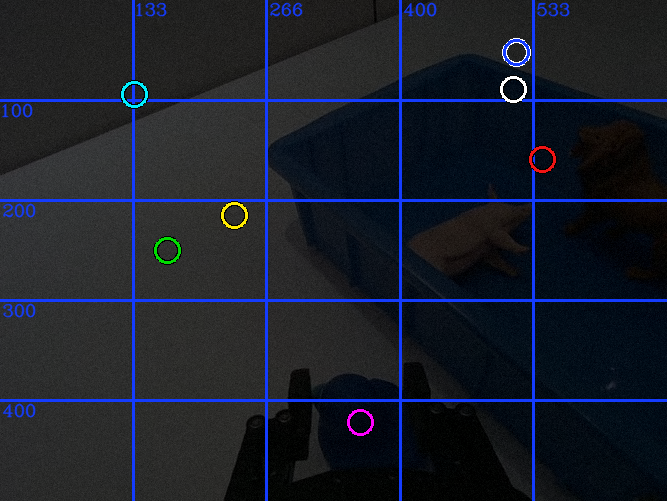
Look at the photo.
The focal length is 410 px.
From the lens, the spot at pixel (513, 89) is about 10.8 in away.
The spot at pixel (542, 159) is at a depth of 11.1 in.
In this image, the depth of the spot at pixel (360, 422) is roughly 5.7 in.
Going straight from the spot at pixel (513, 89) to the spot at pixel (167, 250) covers 10.3 in.
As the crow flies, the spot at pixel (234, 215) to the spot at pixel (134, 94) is 8.6 in.
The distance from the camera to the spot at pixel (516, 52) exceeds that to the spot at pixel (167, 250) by 6.8 in.
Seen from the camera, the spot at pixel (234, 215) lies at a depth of 12.0 in.
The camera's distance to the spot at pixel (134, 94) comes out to 16.5 in.
